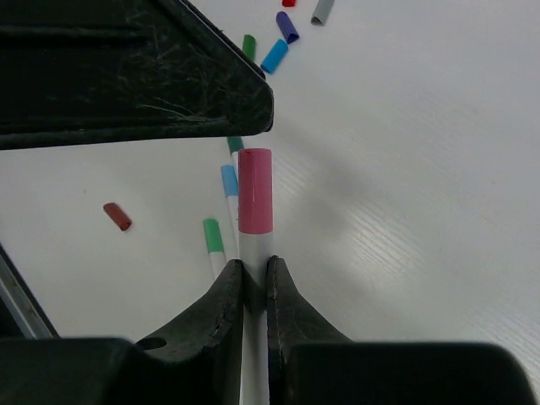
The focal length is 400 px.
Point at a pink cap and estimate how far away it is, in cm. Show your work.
Location: (255, 161)
Edge pixels: (254, 149), (256, 233)
Span in the image = √((256 - 254)² + (233 - 149)²) = 84 px
Real span ≈ 3.0 cm
Distance from the camera = focal length · real span / span in the image = 400 · 3.0 / 84 = 14.3 cm
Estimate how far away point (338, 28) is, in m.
0.35
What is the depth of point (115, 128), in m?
0.10
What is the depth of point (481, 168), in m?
0.28
